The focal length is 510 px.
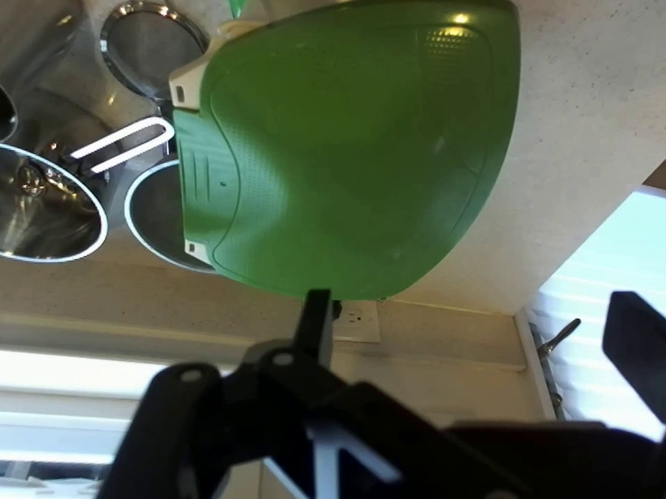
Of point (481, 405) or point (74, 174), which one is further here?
point (481, 405)

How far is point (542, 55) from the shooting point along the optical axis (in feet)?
1.656

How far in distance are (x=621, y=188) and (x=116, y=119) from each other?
0.618 meters

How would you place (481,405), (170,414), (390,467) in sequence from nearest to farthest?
(390,467)
(170,414)
(481,405)

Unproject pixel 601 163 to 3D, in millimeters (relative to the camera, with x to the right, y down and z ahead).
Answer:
(334, -107, 612)

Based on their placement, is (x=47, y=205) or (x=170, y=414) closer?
(x=170, y=414)

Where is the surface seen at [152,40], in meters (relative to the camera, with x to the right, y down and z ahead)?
(-0.167, -0.195, 0.490)

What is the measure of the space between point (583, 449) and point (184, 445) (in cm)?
7.0

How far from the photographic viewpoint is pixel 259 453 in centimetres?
11.7

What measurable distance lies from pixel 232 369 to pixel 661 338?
639mm

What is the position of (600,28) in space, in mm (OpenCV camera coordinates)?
(262, -217, 483)

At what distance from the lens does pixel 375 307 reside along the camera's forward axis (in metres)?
0.812

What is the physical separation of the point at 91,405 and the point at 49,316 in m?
0.133

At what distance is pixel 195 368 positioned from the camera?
110 mm

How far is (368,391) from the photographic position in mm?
95

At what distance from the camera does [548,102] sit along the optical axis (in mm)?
547

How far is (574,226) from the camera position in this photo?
0.702 m

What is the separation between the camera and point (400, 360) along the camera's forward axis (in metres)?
0.776

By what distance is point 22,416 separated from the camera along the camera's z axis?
684mm

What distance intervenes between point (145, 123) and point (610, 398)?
34.66 inches

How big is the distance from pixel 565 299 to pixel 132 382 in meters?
0.788

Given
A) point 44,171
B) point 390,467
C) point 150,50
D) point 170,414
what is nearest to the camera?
point 390,467

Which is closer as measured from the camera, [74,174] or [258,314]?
[74,174]
